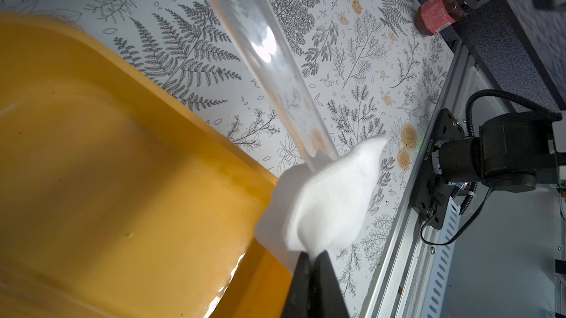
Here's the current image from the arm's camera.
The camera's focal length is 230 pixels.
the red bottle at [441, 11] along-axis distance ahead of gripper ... 14.8in
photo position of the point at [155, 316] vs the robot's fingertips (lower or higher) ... lower
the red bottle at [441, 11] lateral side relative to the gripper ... right
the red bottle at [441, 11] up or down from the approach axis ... up
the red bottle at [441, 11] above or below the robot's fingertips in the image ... above
